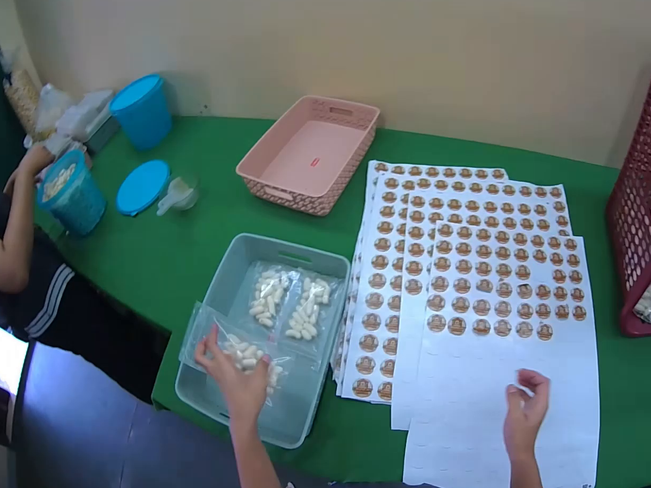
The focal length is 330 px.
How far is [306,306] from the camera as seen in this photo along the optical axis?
562mm

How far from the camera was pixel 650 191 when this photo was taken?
0.33 metres

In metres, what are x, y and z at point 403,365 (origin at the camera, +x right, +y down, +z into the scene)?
(0.117, 0.198, 0.489)

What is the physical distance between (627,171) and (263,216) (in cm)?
78.1

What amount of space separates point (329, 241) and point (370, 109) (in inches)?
14.15

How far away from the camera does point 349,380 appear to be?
0.49m

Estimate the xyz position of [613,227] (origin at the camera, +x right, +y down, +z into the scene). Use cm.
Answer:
(58.7, -1.7, 47.9)

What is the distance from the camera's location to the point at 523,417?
0.983 ft

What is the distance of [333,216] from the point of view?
0.67 metres

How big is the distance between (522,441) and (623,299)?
343 mm

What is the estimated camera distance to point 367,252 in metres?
0.61

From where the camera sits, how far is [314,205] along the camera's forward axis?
64.0 cm

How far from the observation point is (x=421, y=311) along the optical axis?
532mm

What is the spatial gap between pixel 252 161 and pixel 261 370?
465mm

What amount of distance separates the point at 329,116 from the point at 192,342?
64.4cm

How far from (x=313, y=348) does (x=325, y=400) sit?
9.0 centimetres

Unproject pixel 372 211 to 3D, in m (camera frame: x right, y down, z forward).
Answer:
(0.096, -0.066, 0.657)

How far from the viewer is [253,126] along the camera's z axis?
82.4 cm
